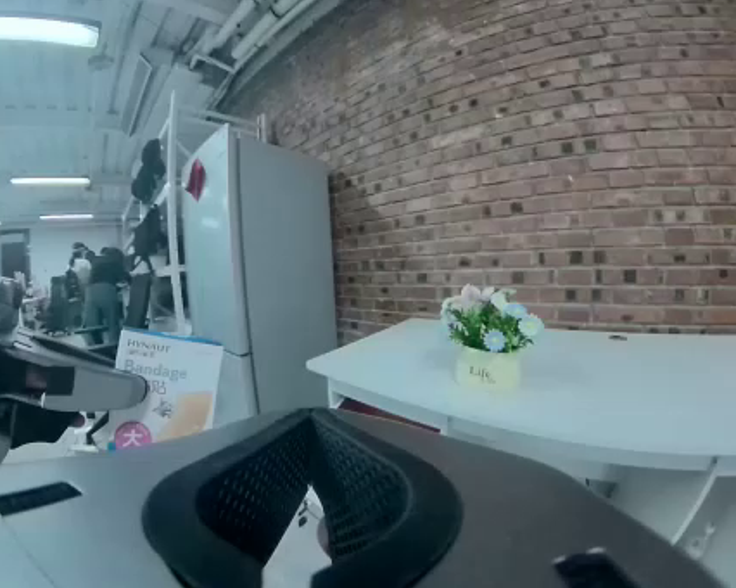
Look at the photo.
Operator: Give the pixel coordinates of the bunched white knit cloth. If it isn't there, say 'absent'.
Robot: absent
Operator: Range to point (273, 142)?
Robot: 1.436 m
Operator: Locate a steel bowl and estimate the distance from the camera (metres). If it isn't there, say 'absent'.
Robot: absent
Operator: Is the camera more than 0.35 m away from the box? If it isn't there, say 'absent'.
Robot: no
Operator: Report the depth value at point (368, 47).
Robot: 0.977 m
